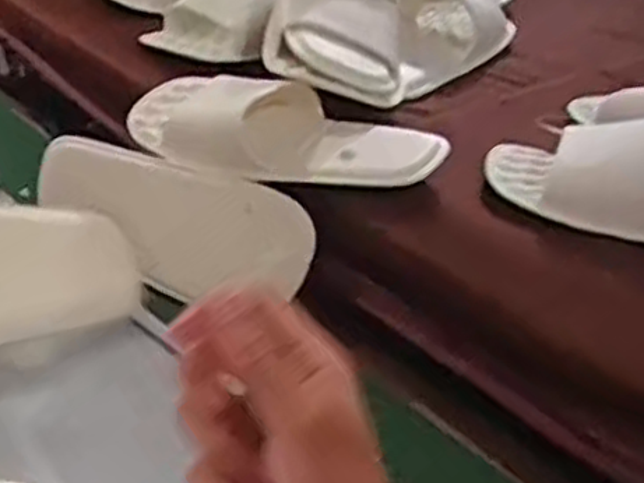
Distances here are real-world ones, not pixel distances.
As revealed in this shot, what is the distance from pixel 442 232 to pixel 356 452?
0.265m

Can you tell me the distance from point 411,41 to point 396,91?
190 mm

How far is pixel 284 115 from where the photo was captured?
635 millimetres

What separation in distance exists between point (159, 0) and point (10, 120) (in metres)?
0.216

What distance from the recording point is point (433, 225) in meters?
0.614

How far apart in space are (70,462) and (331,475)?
0.205 meters

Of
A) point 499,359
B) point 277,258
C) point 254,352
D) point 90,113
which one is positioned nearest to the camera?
point 254,352

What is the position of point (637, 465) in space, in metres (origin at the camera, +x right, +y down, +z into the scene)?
(0.158, 0.113, 0.495)

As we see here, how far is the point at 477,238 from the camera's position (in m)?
0.597

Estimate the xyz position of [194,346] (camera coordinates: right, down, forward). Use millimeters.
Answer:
(-53, 44, 387)

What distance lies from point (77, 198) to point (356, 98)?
0.719ft

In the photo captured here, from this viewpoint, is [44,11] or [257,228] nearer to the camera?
[257,228]

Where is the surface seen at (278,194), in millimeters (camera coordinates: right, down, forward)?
(-29, -31, 629)

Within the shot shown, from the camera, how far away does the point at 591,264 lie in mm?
569

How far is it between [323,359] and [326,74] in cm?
32.8

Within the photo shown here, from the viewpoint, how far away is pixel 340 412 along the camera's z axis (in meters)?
0.373

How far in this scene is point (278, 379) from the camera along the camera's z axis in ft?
1.234

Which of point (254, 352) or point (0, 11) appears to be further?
point (0, 11)

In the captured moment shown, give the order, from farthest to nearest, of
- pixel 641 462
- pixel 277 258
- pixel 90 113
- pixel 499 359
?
pixel 90 113 > pixel 277 258 > pixel 499 359 > pixel 641 462

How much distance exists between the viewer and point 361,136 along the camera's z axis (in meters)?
0.637

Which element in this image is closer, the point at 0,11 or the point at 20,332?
the point at 20,332

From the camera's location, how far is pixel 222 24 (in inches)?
30.84

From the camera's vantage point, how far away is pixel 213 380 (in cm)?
38.4
